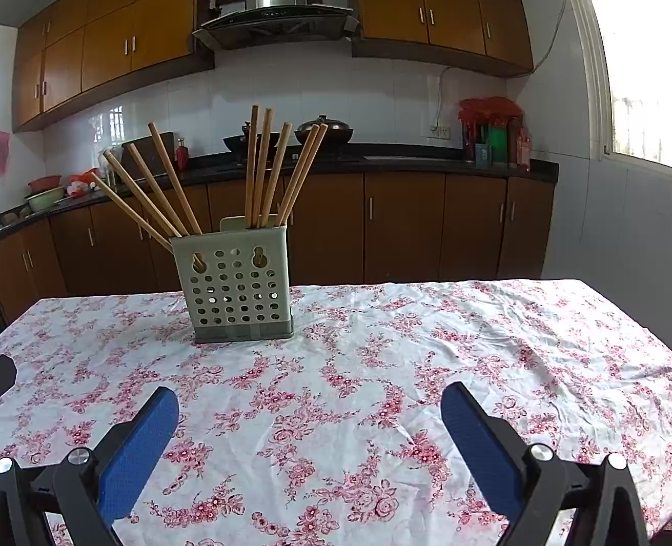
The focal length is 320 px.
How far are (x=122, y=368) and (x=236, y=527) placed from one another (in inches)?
10.09

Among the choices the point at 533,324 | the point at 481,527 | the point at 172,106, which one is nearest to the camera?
the point at 481,527

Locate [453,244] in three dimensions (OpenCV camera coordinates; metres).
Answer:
(0.629, -0.159, 1.608)

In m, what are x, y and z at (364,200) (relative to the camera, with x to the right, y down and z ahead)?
(0.140, -0.351, 1.498)

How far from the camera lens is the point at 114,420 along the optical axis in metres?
0.235

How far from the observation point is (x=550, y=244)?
1.618 m

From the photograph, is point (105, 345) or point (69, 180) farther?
point (69, 180)

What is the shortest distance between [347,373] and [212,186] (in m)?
1.352

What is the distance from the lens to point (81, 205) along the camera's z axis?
1359mm

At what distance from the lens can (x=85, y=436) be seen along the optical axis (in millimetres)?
207

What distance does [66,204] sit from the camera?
1396 mm

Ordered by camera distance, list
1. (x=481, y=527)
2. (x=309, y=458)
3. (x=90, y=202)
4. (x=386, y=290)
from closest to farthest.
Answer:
(x=481, y=527), (x=309, y=458), (x=386, y=290), (x=90, y=202)

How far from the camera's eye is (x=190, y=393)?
0.939ft

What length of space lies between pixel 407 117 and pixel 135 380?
81.61 inches

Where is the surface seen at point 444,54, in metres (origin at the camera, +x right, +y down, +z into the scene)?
(0.678, -1.333, 1.503)

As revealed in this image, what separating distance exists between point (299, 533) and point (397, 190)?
1.483 meters

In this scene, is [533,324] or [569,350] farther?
[533,324]

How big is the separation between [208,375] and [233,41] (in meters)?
1.991

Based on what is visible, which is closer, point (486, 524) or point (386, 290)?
point (486, 524)

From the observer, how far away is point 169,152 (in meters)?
1.774

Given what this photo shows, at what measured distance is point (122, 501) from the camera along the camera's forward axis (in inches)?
2.08

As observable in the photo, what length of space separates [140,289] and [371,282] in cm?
131.7

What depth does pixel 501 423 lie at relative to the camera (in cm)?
7.9
